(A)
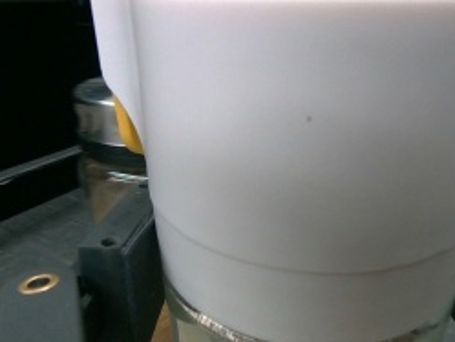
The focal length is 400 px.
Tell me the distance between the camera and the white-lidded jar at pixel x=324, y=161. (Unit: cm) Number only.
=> 4.8
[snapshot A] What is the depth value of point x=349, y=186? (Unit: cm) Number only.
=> 4.9
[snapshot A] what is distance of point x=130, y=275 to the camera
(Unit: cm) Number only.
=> 7.2
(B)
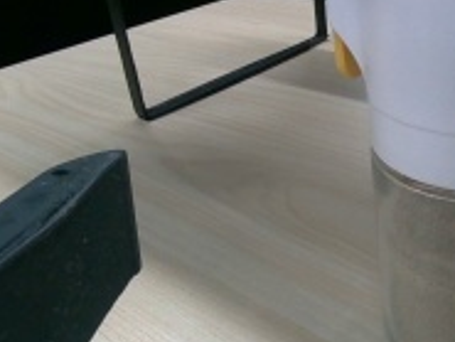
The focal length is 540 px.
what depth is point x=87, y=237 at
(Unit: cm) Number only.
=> 8.2
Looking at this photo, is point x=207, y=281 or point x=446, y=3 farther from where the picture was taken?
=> point x=207, y=281
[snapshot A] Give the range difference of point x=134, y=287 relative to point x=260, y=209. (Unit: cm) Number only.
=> 2.0
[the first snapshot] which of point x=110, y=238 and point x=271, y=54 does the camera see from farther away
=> point x=110, y=238
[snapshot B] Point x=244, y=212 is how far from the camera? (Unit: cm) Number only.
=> 27.2
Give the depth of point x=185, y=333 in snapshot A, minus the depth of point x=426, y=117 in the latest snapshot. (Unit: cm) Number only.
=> -3.8
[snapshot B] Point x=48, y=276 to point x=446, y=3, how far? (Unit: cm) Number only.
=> 8.3
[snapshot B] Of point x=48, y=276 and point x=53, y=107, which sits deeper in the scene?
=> point x=53, y=107
